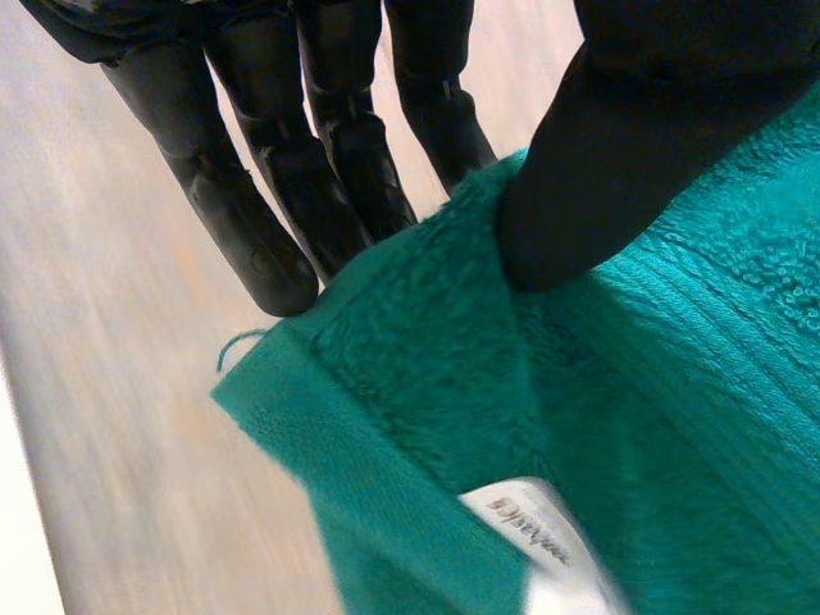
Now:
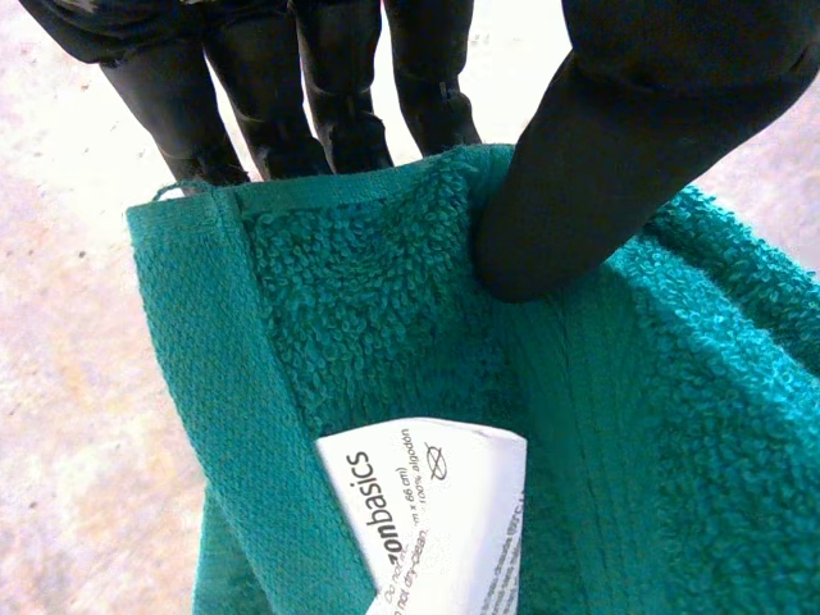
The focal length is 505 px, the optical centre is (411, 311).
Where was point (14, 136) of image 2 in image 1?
out of view
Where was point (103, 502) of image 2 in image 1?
[196, 390]
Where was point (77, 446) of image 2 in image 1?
[178, 327]
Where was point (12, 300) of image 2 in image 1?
[134, 166]
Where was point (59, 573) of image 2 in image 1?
[147, 451]
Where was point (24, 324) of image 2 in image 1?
[143, 193]
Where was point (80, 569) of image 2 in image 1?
[166, 452]
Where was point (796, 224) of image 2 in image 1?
out of view
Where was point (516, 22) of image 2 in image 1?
out of view
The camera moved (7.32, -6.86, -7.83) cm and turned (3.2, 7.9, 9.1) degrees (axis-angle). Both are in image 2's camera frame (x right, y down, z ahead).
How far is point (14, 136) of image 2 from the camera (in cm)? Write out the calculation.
Same point in image 1: out of view, so can't triangulate
Depth by eye: about 69.5 cm
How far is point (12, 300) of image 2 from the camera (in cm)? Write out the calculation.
Same point in image 1: (134, 166)
Lens distortion: small
With the camera's turn undone = (134, 166) rotated by (-3.2, -7.9, -9.1) degrees = (20, 239)
Parallax in y = 239 - 300 = -61 px
Pixels from centre = 239 - 311 = -72 px
Depth = (focal length * move down - pixels from centre * move ahead) / parallax = (505 * (-6.86) - (-72) * (-7.83)) / (-61) = (-3464.3 - 563.76) / (-61) = -4028.06 / (-61) = 66.0 cm
